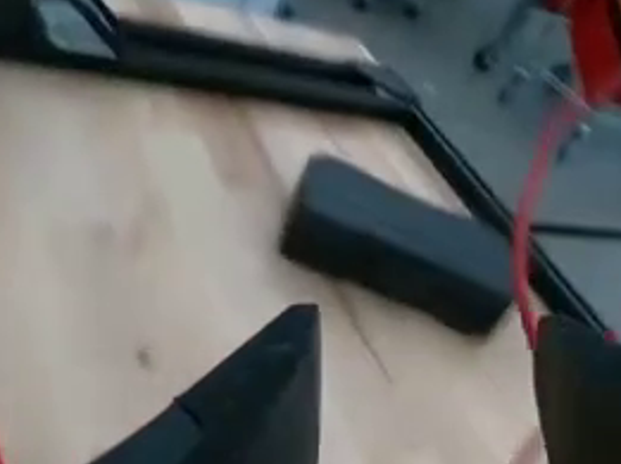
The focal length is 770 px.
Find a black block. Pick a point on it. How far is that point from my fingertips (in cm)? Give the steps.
Where the fingertips would meet: at (435, 341), depth ≈ 10.9 cm
Black block: at (365, 232), depth ≈ 48.0 cm
Forward = object depth − fingertip depth = 48.0 − 10.9 = 37.1 cm
Right of the fingertips ≈ -0.8 cm
Down from the fingertips ≈ -0.5 cm
Straight-line distance = √(forward² + right² + down²) = √(37.1² + (-0.8)² + (-0.5)²) = 37.1 cm
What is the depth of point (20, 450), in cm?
30.9
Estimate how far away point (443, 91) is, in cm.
306.2
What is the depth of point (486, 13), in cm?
415.0
